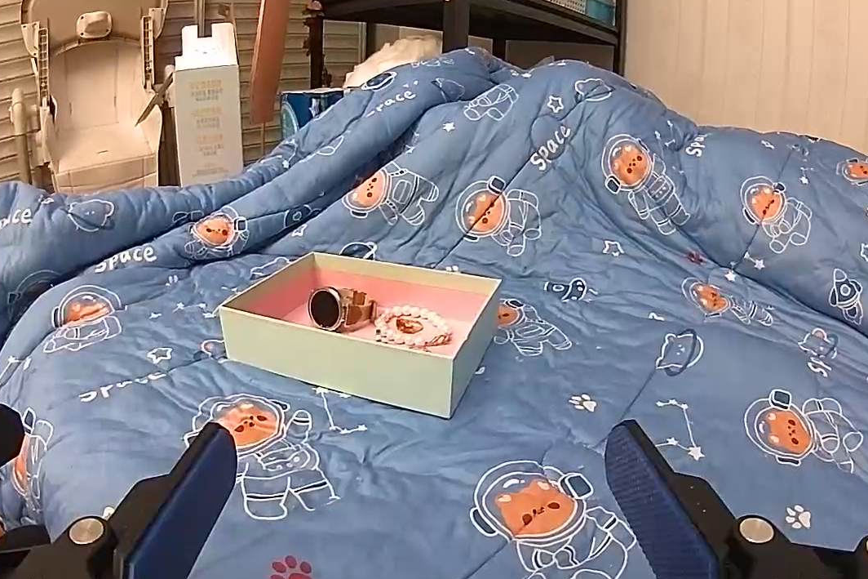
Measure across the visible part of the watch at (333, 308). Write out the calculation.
True span: about 6.1 cm
Opposite edges: (308, 307), (374, 312)
Apparent span = sqrt((374 - 308)^2 + (312 - 307)^2) = 66 px
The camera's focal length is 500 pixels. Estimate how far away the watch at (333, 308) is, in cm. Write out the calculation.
Distance from the camera = focal length * true span / apparent span = 500 * 6.1 / 66 = 46.2 cm
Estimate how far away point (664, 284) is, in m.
0.533
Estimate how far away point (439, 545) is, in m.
0.239
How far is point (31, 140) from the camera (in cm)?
107.7
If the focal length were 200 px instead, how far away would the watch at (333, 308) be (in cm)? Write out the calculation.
Distance from the camera = focal length * true span / apparent span = 200 * 6.1 / 66 = 18.5 cm
